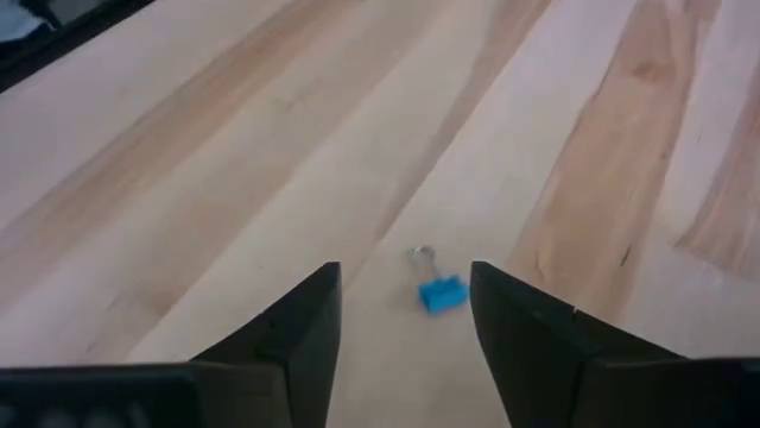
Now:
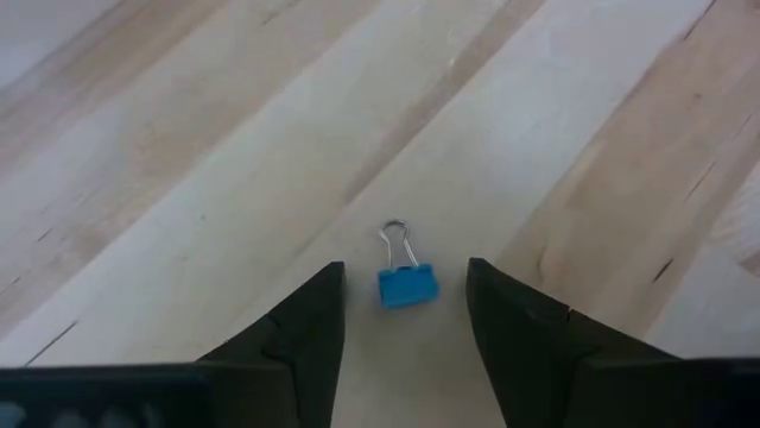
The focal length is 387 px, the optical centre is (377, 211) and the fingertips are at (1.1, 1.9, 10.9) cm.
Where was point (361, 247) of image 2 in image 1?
[399, 270]
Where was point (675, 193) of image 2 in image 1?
[619, 201]
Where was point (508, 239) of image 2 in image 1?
[510, 248]
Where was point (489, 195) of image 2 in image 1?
[488, 219]
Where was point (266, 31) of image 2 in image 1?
[289, 116]
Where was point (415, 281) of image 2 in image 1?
[447, 289]
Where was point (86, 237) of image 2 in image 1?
[155, 296]
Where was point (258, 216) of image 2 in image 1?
[310, 258]
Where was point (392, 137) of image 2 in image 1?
[404, 185]
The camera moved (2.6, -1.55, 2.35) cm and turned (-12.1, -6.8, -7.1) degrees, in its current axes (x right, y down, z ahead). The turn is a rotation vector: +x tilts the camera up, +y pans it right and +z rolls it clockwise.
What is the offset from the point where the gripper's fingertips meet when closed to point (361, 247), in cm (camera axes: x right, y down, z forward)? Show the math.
Match in image 1: (399, 270)
Lens distortion: small
Without the rotation = (399, 270) rotated by (12.1, 6.8, 7.1) degrees = (443, 193)
Disparity in x = 443 - 361 = 82 px
Pixels from centre = 443 - 377 = 66 px
Depth = (focal length · move right - pixels from centre · move ahead) / disparity = (387 · 2.6 - 66 · 2.35) / 82 = (1006.2 - 155.1) / 82 = 851.1 / 82 = 10.4 cm
Right of the camera = (x - centre x) · depth / focal length = (361 - 377) · 10.4 / 387 = -0.4 cm
Down from the camera = (y - centre y) · depth / focal length = (247 - 211) · 10.4 / 387 = 1.0 cm
From the fingertips = (right, down, depth) - fingertips = (-0.4, 1.0, 10.4) - (1.1, 1.9, 10.9) = (-1.5, -0.9, -0.5) cm
Is that point where the fingertips would close? yes
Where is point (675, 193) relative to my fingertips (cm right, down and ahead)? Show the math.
Match in image 1: (619, 201)
Lens distortion: small
Without the rotation = (619, 201) rotated by (12.1, 6.8, 7.1) degrees = (699, 150)
Disparity in y = 150 - 193 = -43 px
Pixels from centre = 150 - 211 = -61 px
Depth = (focal length · move down - pixels from centre · move ahead) / disparity = (387 · (-1.55) - (-61) · 2.35) / (-43) = (-599.85 - (-143.35)) / (-43) = -456.5 / (-43) = 10.6 cm
Right of the camera = (x - centre x) · depth / focal length = (675 - 377) · 10.6 / 387 = 8.2 cm
Down from the camera = (y - centre y) · depth / focal length = (193 - 211) · 10.6 / 387 = -0.5 cm
From the fingertips = (right, down, depth) - fingertips = (8.2, -0.5, 10.6) - (1.1, 1.9, 10.9) = (7.1, -2.4, -0.3) cm
Is that point where the fingertips would close? no
